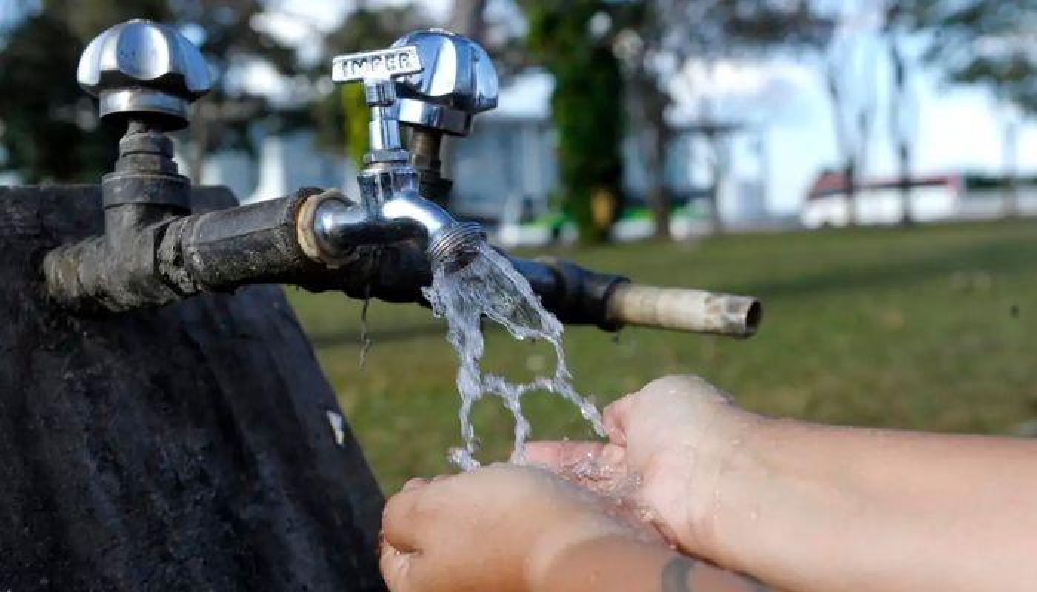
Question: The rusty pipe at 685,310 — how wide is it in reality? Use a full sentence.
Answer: The physical width of the rusty pipe at 685,310 comes out to 2.2 cm.

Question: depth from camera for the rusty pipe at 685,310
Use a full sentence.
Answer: From where the picture was taken, the rusty pipe at 685,310 is about 109.2 cm away.

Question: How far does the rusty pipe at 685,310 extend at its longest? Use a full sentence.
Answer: The longest measurement of the rusty pipe at 685,310 is around 8.2 cm.

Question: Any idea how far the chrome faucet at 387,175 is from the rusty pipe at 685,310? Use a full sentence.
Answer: The chrome faucet at 387,175 and the rusty pipe at 685,310 are 26.7 cm apart.

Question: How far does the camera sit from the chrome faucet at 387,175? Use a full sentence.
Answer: The chrome faucet at 387,175 lies at roughly 87.5 cm from the camera.

